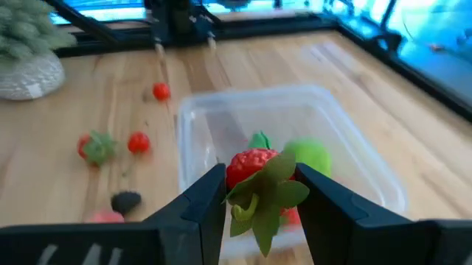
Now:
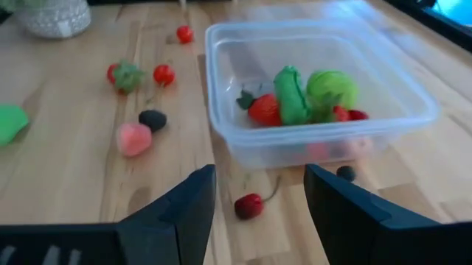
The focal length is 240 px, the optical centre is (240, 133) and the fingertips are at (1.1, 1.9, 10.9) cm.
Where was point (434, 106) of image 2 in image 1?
[402, 194]
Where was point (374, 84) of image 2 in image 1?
[347, 154]
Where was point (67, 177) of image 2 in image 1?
out of view
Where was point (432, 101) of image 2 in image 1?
[399, 188]
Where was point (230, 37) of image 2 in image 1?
[207, 106]
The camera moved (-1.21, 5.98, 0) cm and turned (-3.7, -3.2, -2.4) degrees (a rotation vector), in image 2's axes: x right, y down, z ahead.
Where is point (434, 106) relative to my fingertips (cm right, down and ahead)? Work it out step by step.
In image 1: (402, 194)
Lens distortion: small
With the camera's turn undone = (402, 194) rotated by (3.7, 3.2, 2.4) degrees = (417, 187)
Shift in y = 187 - 106 = 81 px
Pixels from centre = 187 - 133 = 54 px
Depth = (focal length · move down - pixels from centre · move ahead) / shift = (240 · 5.98 - 54 · 0) / 81 = (1435.2 - 0) / 81 = 1435.2 / 81 = 17.7 cm
Right of the camera ≈ 14.5 cm
Down from the camera ≈ -2.0 cm
From the fingertips = (right, down, depth) - fingertips = (14.5, -2.0, 17.7) - (1.1, 1.9, 10.9) = (13.4, -3.9, 6.8) cm
Between the fingers? no
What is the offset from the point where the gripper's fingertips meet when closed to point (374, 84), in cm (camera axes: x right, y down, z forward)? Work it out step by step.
In image 1: (347, 154)
Lens distortion: small
With the camera's turn undone = (347, 154) rotated by (3.7, 3.2, 2.4) degrees = (362, 144)
Shift in y = 144 - 84 = 60 px
Pixels from centre = 144 - 133 = 11 px
Depth = (focal length · move down - pixels from centre · move ahead) / shift = (240 · 5.98 - 11 · 0) / 60 = (1435.2 - 0) / 60 = 1435.2 / 60 = 23.9 cm
Right of the camera = (x - centre x) · depth / focal length = (374 - 240) · 23.9 / 240 = 13.3 cm
Down from the camera = (y - centre y) · depth / focal length = (84 - 133) · 23.9 / 240 = -4.9 cm
From the fingertips = (right, down, depth) - fingertips = (13.3, -4.9, 23.9) - (1.1, 1.9, 10.9) = (12.2, -6.8, 13.0) cm
Between the fingers? no
